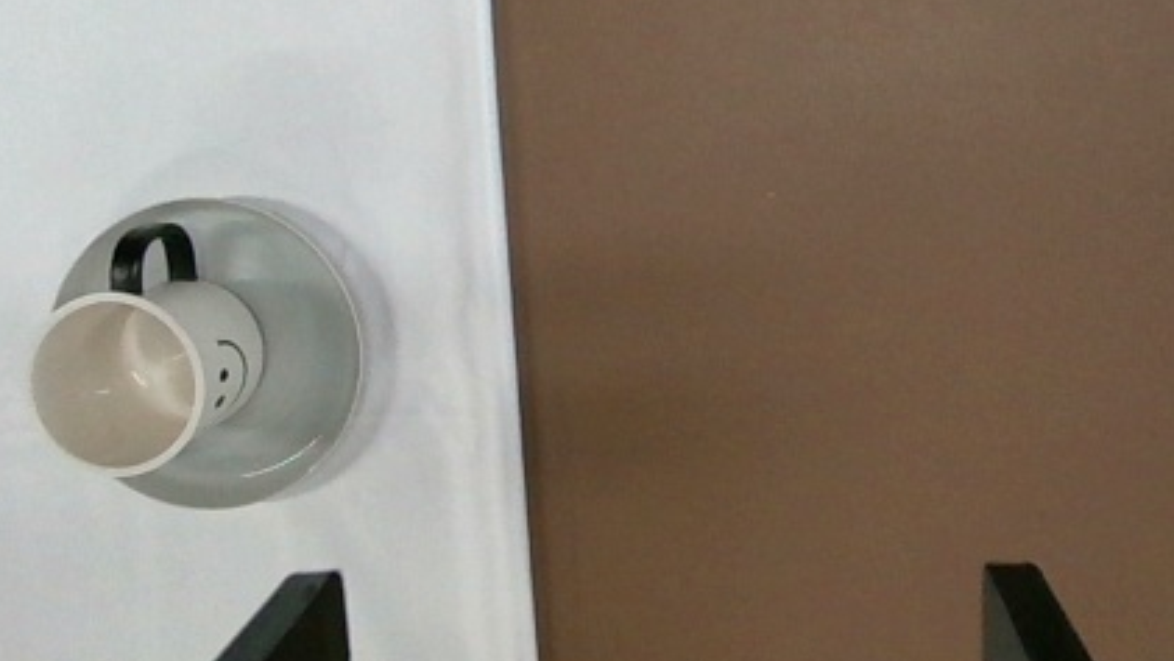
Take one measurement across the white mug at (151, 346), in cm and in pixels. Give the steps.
Physical size ~ 11.9 cm
Edge pixels: (48, 430), (223, 288)
Size in pixels = sqrt((223 - 48)**2 + (430 - 288)**2) = 225 px
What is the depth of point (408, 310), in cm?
63.8
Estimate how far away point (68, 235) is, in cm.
63.9
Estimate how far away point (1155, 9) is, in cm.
62.3
